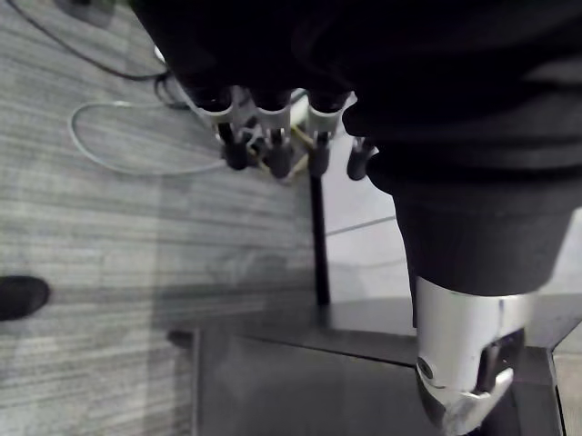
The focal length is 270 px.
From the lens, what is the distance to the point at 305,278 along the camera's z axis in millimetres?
827

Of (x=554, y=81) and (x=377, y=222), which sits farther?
(x=377, y=222)

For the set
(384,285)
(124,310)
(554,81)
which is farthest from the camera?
(384,285)

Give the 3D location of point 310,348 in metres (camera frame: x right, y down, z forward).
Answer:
(0.008, 0.090, 0.202)

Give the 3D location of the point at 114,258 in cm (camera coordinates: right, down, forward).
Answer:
(-36.3, 6.0, 53.2)

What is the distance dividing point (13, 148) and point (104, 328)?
0.36m

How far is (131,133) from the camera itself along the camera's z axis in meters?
0.60

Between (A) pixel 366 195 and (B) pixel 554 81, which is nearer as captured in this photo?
(B) pixel 554 81

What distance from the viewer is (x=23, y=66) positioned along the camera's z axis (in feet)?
1.64

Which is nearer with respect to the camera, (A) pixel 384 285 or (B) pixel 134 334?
(B) pixel 134 334

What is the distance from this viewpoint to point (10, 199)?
0.46m

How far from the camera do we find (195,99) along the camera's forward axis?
4.20 inches

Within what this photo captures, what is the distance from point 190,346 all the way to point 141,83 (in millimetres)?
612

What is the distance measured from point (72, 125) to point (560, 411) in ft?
2.46

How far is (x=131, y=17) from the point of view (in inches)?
25.51

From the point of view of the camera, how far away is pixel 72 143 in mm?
530

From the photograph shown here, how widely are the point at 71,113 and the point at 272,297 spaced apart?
23.66 inches

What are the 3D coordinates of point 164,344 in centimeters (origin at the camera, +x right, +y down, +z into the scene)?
(-27.6, 24.0, 55.6)

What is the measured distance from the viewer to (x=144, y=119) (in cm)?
62.0

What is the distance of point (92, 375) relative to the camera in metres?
0.48

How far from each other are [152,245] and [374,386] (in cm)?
55.4

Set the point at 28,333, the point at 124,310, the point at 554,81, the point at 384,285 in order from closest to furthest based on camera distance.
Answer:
1. the point at 554,81
2. the point at 28,333
3. the point at 124,310
4. the point at 384,285

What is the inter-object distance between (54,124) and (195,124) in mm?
282
